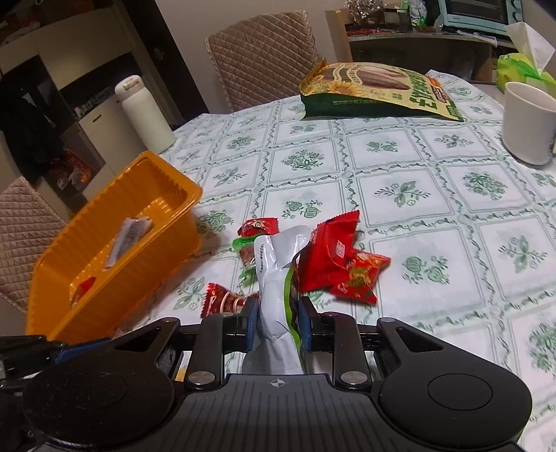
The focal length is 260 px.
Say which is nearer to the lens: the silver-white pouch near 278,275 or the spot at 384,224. the silver-white pouch near 278,275
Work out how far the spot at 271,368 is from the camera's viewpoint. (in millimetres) about 111 millimetres
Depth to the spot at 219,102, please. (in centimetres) about 124.4 centimetres
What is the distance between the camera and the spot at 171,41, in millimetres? about 2099 millimetres
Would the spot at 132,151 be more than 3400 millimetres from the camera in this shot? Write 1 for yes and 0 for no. 0
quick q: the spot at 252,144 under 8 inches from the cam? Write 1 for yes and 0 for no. 0
